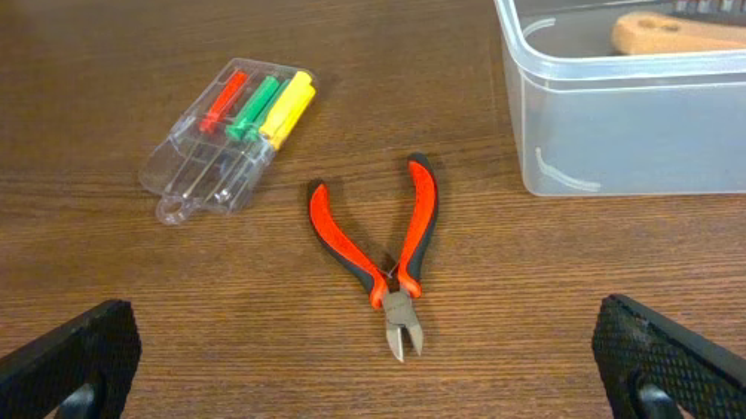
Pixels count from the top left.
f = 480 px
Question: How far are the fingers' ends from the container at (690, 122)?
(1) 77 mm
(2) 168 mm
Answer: 2

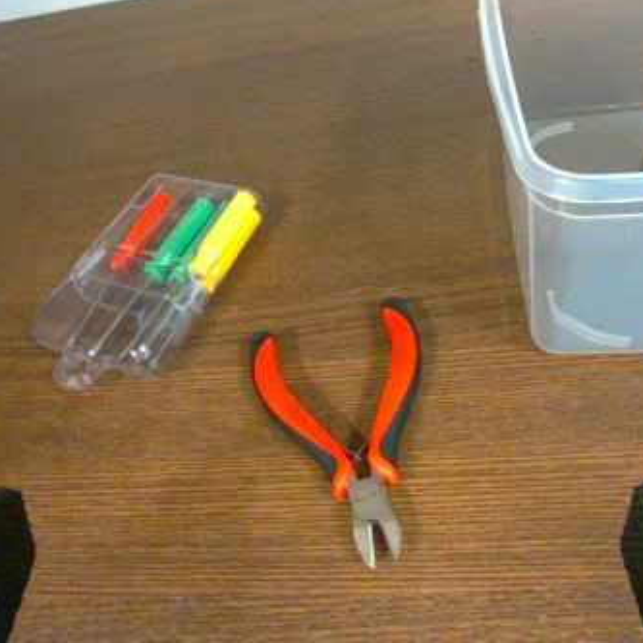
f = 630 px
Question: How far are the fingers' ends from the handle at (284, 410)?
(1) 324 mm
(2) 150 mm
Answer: 2

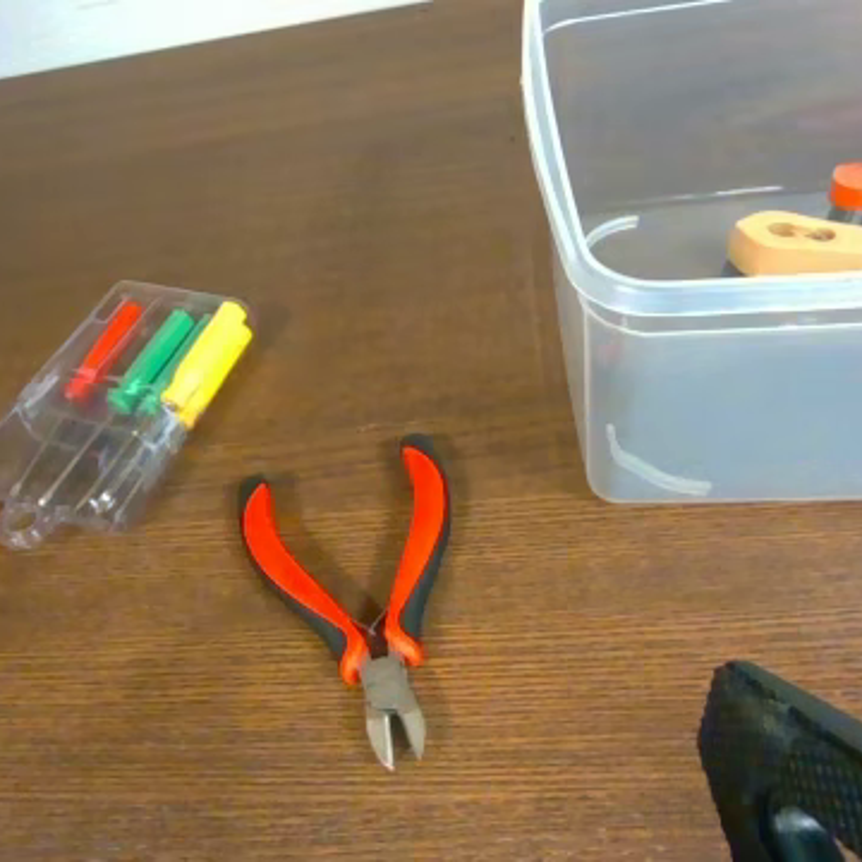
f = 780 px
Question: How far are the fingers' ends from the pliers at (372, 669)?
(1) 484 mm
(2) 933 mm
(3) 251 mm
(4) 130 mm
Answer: 4

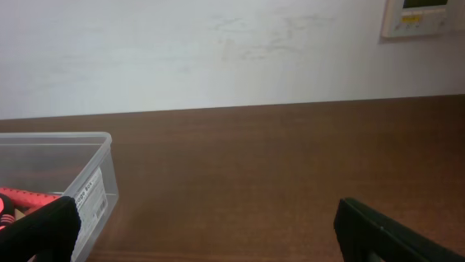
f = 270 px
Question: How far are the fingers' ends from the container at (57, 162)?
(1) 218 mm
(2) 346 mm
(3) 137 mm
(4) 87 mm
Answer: 2

